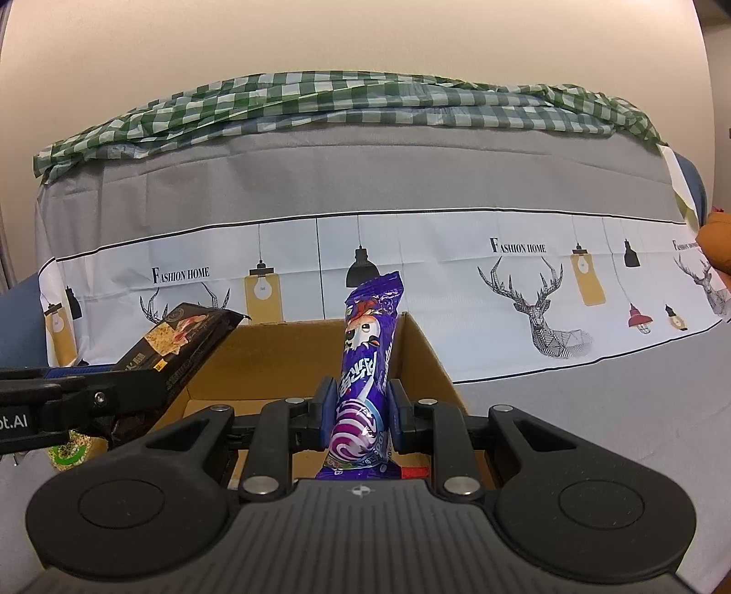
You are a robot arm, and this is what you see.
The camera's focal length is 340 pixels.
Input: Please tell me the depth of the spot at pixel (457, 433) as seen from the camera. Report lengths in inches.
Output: Approx. 3.1 inches.
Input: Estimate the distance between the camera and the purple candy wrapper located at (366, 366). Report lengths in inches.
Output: Approx. 5.4 inches.
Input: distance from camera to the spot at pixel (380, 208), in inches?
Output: Approx. 22.3 inches.
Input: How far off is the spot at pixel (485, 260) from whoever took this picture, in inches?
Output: Approx. 22.6 inches.
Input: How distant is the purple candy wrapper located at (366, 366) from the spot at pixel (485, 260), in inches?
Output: Approx. 19.6 inches.
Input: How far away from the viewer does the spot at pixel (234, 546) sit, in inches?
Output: Approx. 1.6 inches.
